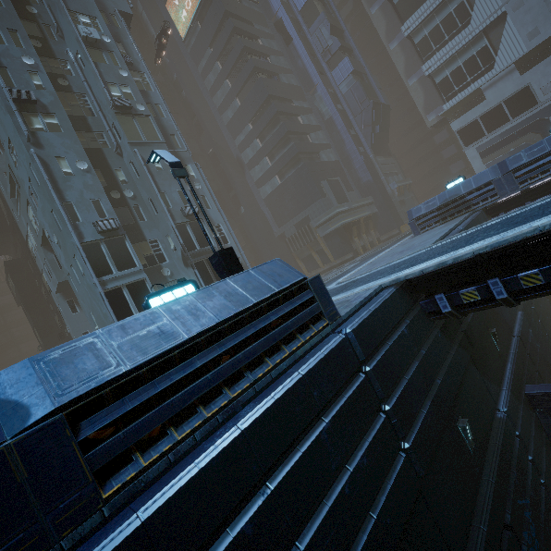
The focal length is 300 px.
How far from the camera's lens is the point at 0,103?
56.4 ft

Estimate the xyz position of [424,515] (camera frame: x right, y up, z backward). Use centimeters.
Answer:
(320, -516, -631)

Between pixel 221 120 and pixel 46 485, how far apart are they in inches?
1850

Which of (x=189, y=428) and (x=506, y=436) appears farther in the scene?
(x=506, y=436)

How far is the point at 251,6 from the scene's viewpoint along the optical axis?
1664 inches

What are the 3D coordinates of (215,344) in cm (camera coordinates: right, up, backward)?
(-101, -117, -496)

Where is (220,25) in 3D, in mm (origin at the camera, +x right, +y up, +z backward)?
(-7199, 32484, -38968)

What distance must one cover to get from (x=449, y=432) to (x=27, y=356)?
64170 mm

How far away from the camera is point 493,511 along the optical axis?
302 inches

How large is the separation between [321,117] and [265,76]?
9.40m

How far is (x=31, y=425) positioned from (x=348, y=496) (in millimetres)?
4793

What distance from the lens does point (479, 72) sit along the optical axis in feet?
122

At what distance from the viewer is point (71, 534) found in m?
3.08

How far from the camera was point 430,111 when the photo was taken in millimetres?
43497

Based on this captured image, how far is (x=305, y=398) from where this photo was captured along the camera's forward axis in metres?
5.11

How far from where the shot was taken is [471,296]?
26.4ft

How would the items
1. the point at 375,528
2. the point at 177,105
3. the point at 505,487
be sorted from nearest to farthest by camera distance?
the point at 375,528
the point at 505,487
the point at 177,105

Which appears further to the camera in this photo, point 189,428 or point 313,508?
point 313,508

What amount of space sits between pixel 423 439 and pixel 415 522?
5.30 ft

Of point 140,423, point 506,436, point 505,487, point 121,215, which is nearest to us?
point 140,423

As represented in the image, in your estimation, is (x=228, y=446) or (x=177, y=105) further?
(x=177, y=105)

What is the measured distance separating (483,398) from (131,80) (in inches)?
1166

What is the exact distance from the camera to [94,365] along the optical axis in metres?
3.97
